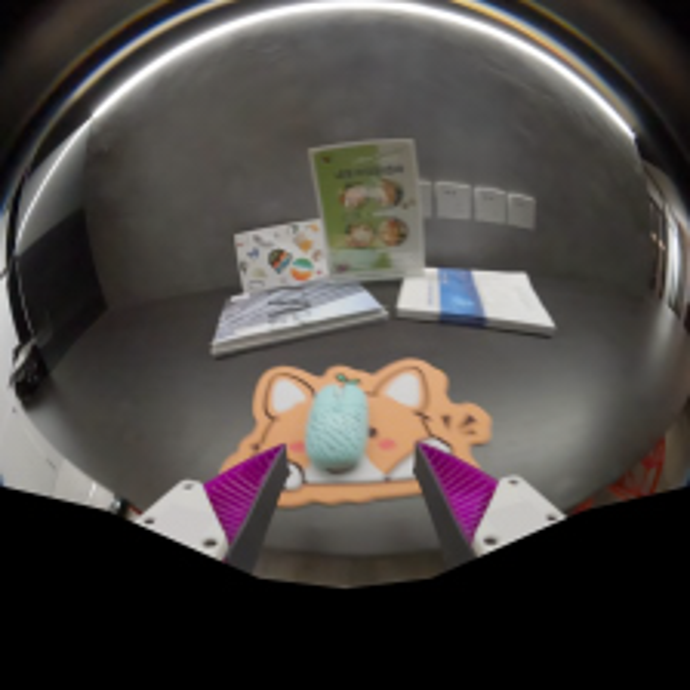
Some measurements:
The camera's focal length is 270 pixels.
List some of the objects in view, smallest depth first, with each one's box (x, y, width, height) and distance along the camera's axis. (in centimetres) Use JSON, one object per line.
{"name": "light blue yarn ball", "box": [305, 382, 65, 89], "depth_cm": 24.5}
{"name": "orange cartoon placemat", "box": [222, 360, 268, 148], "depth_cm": 29.2}
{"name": "white and blue book", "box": [397, 268, 157, 68], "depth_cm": 46.4}
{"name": "green brochure", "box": [308, 139, 117, 141], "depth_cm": 48.1}
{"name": "white and blue book", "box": [209, 280, 179, 77], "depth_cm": 49.6}
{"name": "white wall socket", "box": [508, 194, 28, 37], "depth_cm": 51.9}
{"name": "white wall socket", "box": [474, 188, 34, 37], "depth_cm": 52.6}
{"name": "white wall socket", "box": [434, 182, 37, 37], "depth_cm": 53.0}
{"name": "white patterned card", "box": [234, 219, 96, 74], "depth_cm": 59.5}

